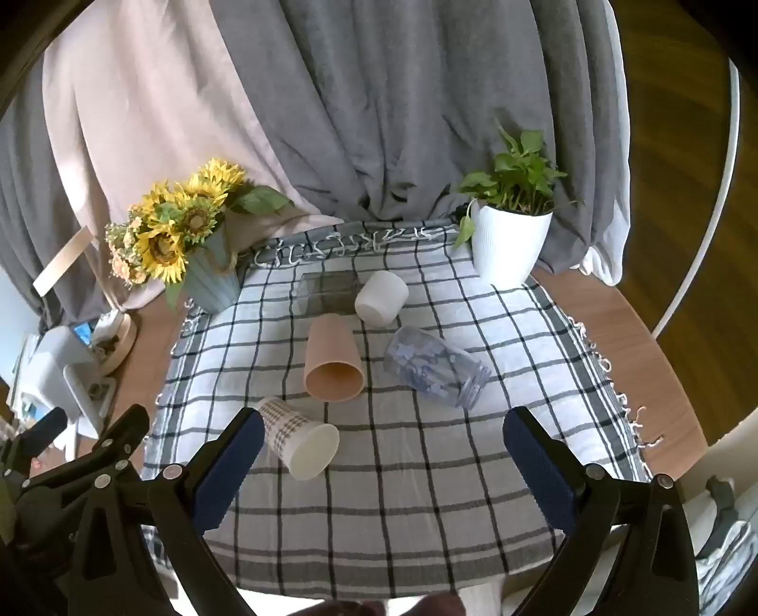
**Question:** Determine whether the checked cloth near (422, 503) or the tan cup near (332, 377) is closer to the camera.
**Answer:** checked cloth

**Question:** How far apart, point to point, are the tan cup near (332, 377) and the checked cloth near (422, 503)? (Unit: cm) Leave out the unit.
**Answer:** 19.3

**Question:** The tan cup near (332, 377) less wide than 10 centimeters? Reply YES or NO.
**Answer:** YES

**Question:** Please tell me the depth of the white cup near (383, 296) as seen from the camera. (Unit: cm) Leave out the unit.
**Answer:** 41.6

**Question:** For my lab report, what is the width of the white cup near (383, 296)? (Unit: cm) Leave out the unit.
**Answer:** 6.3

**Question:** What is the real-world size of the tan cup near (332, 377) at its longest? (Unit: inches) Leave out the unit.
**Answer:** 4.7

